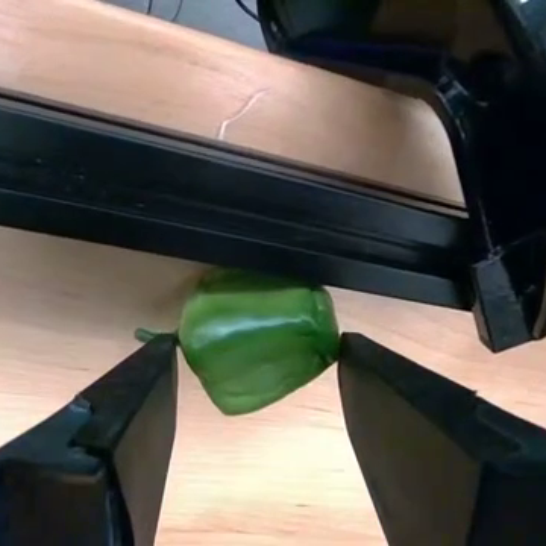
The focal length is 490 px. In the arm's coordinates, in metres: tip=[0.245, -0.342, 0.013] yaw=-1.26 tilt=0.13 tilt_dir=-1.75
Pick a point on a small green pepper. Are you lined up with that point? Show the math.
Small green pepper: pixel (260, 328)
Spot straight below the gripper: (255, 356)
Error right in the picture: about 0.000 m
Error up in the picture: about 0.009 m
Picture right, in the arm's axes = (cos(yaw), sin(yaw)) = (cos(-1.26), sin(-1.26)) = (0.306, -0.952)
Picture up, in the arm's axes = (-sin(yaw), cos(yaw)) = (0.952, 0.306)
Move = error right * picture right + error up * picture up = 0.000 * (0.306, -0.952) + 0.009 * (0.952, 0.306) = (0.009, 0.003) m
New position = tip + move = (0.245, -0.342) + (0.009, 0.003) = (0.254, -0.339) m
Length of the move = sqrt(0.009^2 + 0.003^2) = 0.009 m
Lined up (within 0.02 m)? 0.009 < 0.02, so yes
